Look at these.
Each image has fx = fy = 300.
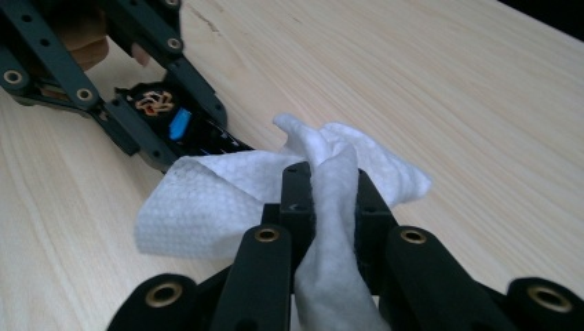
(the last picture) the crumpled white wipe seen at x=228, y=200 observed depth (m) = 0.100
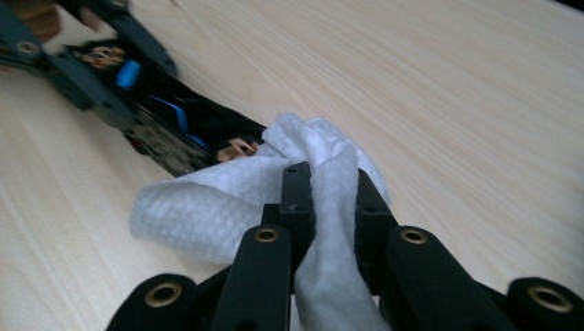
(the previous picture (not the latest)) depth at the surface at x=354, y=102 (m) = 0.248
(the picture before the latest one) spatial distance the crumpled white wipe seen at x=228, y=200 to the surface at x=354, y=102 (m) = 0.178
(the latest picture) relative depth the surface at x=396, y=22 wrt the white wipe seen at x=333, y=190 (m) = 0.210
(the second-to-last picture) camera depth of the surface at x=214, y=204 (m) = 0.098
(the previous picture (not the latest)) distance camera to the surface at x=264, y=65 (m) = 0.266
